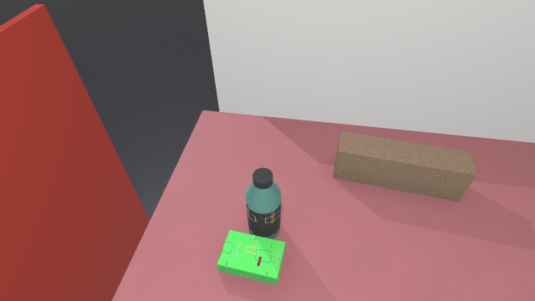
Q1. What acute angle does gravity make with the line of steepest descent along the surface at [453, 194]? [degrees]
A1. 0 degrees.

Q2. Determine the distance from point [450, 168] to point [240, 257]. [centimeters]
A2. 39 centimetres.

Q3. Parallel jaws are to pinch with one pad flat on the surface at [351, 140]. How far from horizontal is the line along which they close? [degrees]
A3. 90 degrees.

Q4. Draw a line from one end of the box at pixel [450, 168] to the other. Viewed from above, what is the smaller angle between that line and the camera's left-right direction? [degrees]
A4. 15 degrees.

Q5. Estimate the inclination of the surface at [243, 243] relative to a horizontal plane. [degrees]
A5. 0 degrees.

